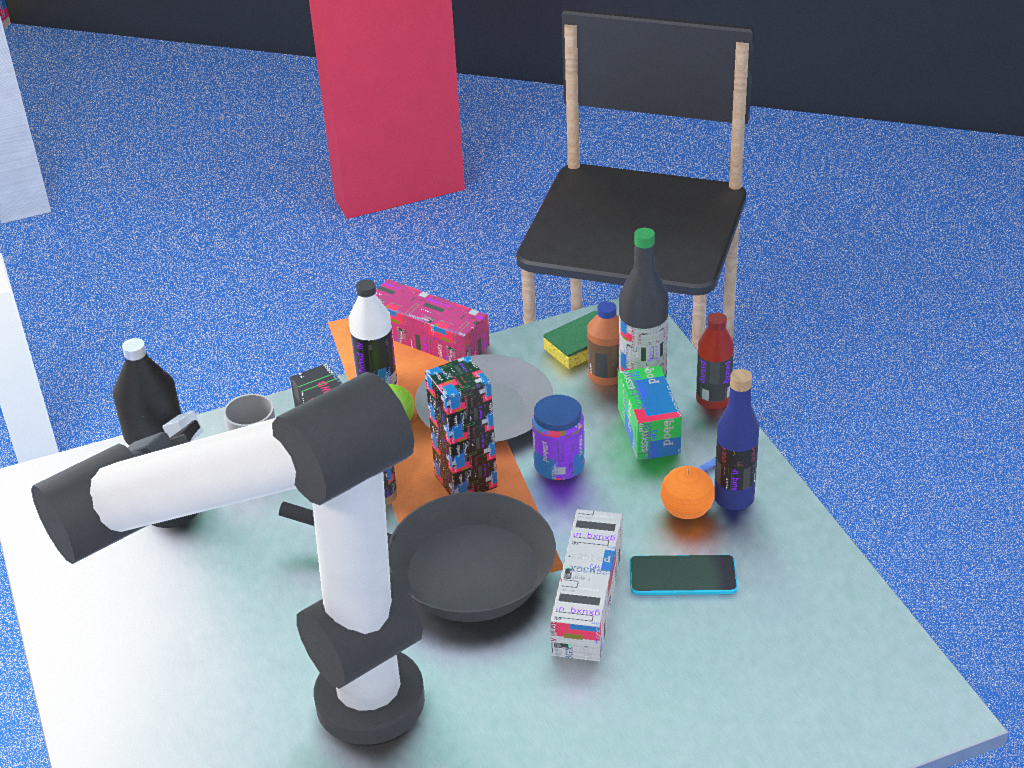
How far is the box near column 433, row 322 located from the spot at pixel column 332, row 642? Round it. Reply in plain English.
That's roughly 3 ft.

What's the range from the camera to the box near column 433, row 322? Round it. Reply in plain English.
The depth is 9 ft.

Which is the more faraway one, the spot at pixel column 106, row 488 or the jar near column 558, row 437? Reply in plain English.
the jar near column 558, row 437

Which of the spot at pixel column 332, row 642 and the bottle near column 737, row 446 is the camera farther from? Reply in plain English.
The bottle near column 737, row 446 is the farther one.

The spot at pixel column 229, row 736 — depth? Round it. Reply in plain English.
Roughly 7 ft from the viewpoint.

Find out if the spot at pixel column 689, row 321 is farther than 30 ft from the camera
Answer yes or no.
no

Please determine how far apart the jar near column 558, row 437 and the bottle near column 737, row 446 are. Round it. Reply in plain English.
Looks like 1 ft.

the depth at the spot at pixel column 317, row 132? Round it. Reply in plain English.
Approximately 16 ft.

